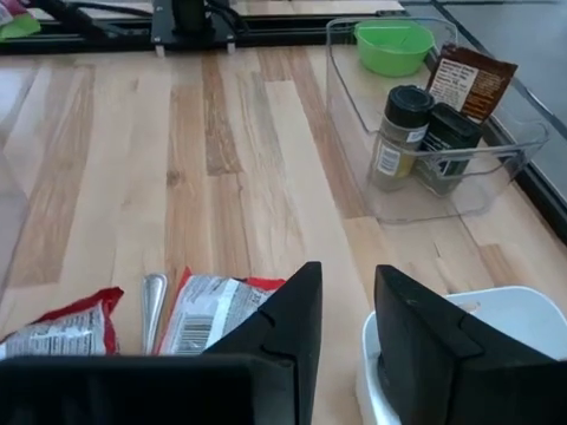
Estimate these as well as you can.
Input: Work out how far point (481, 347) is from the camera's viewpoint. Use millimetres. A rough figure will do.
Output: 58 millimetres
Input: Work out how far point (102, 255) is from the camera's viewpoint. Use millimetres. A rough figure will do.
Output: 367 millimetres
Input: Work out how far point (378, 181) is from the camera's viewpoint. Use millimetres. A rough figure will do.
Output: 420 millimetres
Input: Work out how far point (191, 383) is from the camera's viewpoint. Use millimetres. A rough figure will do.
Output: 35 millimetres
